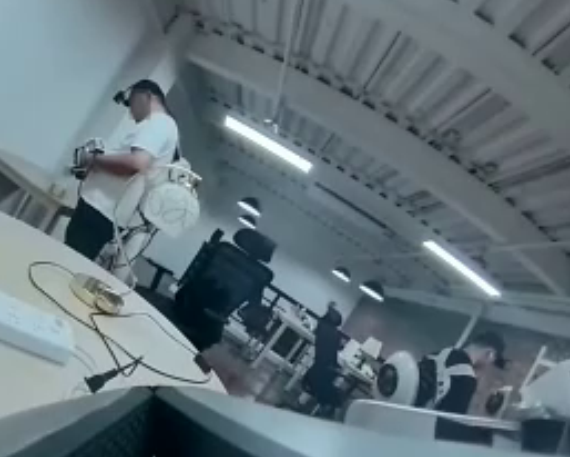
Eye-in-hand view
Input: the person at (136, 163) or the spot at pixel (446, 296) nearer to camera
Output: The person at (136, 163) sits closer.
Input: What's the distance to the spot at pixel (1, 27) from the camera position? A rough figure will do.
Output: It's roughly 126 cm from the lens.
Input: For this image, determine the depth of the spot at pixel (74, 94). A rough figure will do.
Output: I'd estimate 215 cm.
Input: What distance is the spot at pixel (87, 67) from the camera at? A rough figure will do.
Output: Somewhere near 215 cm.
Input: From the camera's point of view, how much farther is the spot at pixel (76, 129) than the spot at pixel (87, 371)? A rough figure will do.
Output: 198 cm, approximately.
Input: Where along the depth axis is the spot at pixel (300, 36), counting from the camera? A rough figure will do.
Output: That's 269 cm.
